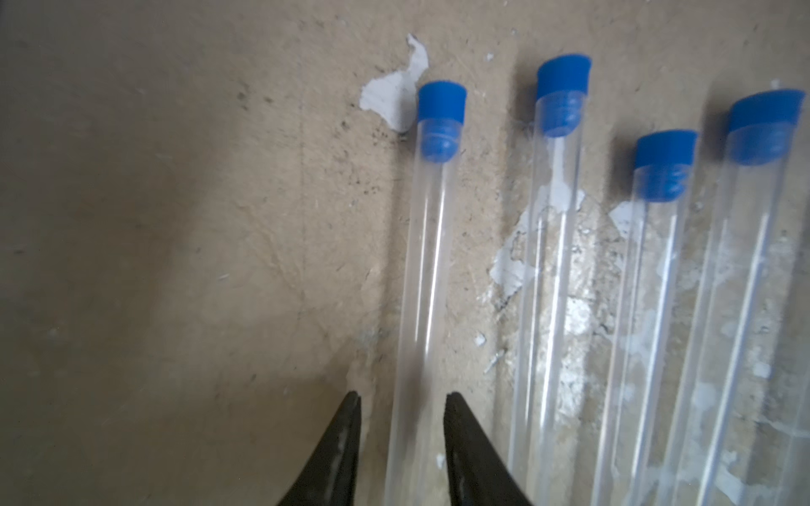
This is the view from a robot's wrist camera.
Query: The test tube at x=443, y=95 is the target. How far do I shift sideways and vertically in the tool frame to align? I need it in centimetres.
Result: 1.2 centimetres right, 8.8 centimetres up
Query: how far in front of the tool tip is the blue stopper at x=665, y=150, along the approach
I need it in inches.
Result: 1.4 inches
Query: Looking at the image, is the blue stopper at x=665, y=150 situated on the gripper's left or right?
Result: right
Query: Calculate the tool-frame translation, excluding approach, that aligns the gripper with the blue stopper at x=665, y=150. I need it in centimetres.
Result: 8.7 centimetres right, 7.3 centimetres up
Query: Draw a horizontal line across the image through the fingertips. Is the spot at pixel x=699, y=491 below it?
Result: yes
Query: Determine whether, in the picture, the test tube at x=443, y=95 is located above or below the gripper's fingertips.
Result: above
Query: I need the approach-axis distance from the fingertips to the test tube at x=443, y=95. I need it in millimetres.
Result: 39 millimetres
